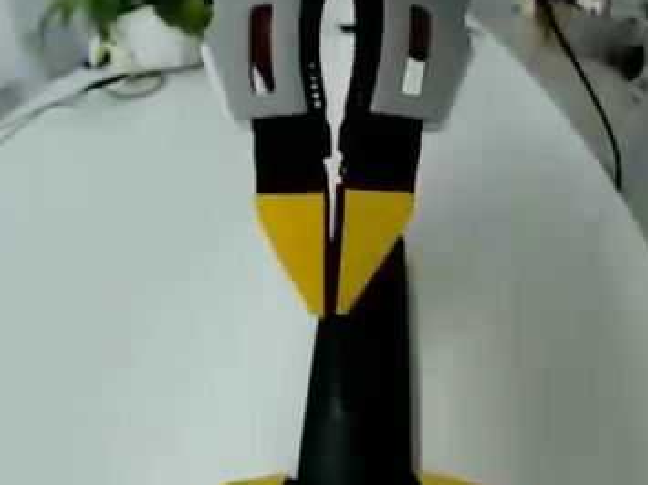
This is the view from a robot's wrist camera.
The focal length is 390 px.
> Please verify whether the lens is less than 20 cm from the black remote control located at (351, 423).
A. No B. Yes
B
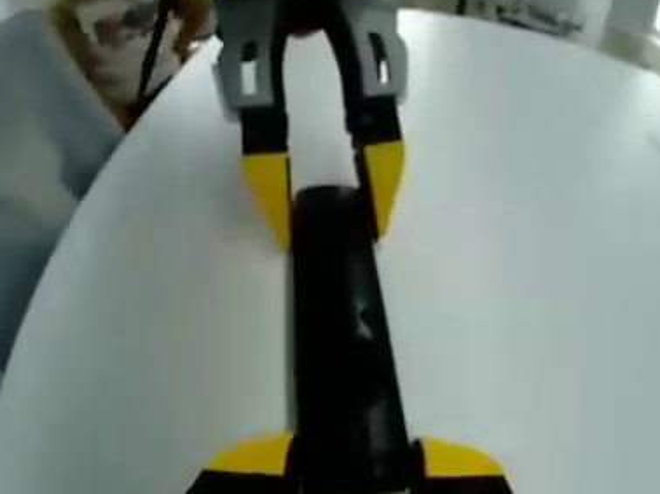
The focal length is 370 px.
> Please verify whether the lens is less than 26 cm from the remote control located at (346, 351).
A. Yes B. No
A
